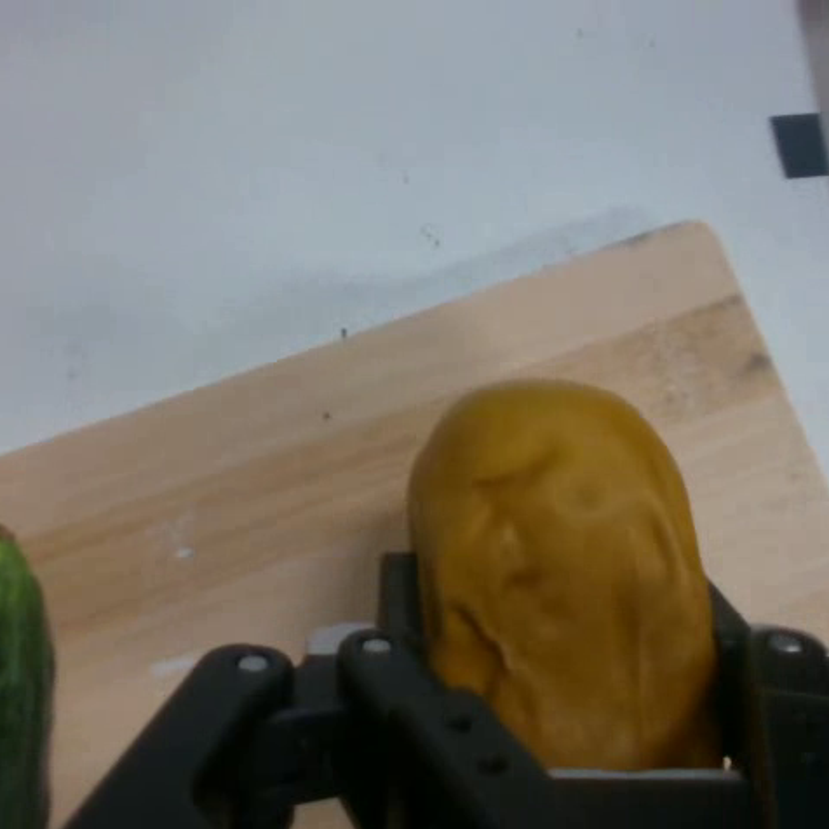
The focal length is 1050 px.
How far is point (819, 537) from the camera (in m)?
0.251
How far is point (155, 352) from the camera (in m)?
0.261
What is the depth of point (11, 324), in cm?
26.1
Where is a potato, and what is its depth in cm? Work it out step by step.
Pixel: (561, 566)
Opposite edges: (421, 595), (701, 564)
Size in pixels = √((701 - 421)² + (595 - 564)²) = 282 px
Real size ≈ 4.1 cm
Distance = focal length × real size / size in pixels = 1050 × 4.1 / 282 = 15.3 cm
